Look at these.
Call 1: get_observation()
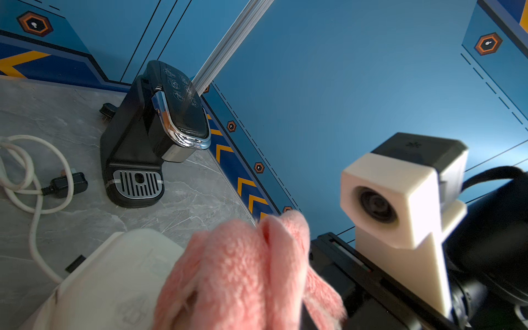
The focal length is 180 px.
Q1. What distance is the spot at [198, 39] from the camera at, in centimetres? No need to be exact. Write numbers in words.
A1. sixty-two centimetres

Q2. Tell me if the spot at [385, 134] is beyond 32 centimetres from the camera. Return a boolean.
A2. true

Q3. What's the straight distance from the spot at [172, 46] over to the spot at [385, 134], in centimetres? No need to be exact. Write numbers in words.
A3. seventy-one centimetres

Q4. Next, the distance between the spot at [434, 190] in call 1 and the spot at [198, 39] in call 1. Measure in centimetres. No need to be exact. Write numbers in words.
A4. seventy-two centimetres

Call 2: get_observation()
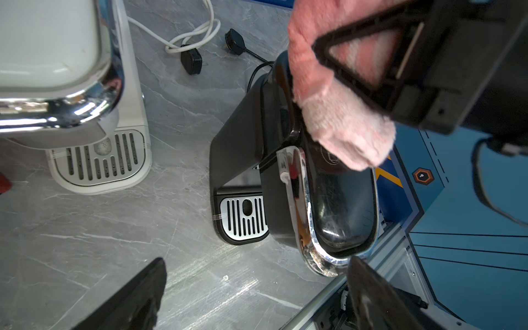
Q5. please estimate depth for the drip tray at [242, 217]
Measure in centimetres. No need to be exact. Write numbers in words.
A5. thirty-three centimetres

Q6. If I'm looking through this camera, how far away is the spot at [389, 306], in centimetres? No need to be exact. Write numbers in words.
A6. seven centimetres

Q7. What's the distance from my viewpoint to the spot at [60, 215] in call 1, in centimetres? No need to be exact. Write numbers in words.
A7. thirty-two centimetres

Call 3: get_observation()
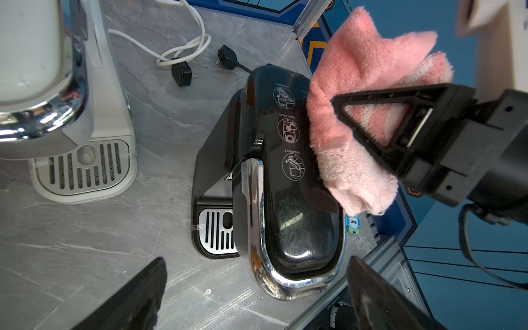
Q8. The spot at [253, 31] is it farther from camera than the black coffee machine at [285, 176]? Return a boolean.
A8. true

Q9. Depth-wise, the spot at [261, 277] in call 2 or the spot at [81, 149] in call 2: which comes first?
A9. the spot at [81, 149] in call 2

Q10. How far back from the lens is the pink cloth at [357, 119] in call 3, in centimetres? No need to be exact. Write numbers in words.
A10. sixteen centimetres

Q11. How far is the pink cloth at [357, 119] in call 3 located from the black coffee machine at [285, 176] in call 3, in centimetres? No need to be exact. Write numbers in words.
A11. eight centimetres

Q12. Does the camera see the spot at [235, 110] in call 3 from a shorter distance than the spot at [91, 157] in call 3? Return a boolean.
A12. true

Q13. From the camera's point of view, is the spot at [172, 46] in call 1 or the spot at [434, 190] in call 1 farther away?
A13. the spot at [172, 46] in call 1

